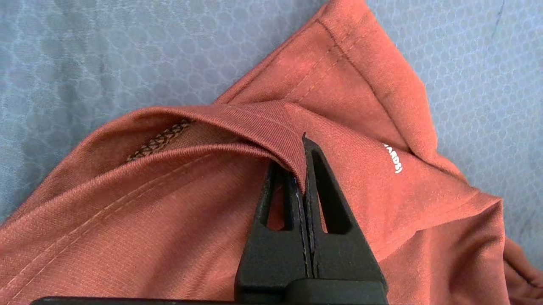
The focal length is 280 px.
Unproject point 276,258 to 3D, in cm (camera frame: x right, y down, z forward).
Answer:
(0.1, 2.9, 7.6)

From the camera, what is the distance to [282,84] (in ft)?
0.441

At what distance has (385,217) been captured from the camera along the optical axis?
0.483 ft

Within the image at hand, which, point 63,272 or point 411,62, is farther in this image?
point 411,62

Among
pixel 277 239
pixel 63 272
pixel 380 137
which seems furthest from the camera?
pixel 380 137

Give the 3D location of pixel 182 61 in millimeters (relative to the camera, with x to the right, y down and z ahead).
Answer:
(-43, -45, 130)

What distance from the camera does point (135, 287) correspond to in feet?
0.391

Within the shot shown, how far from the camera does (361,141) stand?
14.0cm

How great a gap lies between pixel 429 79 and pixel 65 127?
20.6 centimetres

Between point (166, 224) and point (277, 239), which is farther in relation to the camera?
point (166, 224)

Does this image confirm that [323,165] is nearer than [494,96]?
Yes

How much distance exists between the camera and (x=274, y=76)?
0.438 feet

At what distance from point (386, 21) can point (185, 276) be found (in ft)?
0.563

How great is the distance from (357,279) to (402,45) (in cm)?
14.8

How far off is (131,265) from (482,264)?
19.9cm

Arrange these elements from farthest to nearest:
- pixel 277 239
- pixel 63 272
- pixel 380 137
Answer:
1. pixel 380 137
2. pixel 63 272
3. pixel 277 239

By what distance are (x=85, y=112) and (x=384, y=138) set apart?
0.152 metres

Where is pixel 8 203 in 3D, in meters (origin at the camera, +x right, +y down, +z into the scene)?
(-0.111, 0.020, 0.115)

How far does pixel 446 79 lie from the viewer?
0.185 m

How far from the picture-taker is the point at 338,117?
0.482 feet

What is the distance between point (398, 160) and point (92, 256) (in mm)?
154

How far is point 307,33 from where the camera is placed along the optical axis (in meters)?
0.134

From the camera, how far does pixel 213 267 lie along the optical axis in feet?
0.395
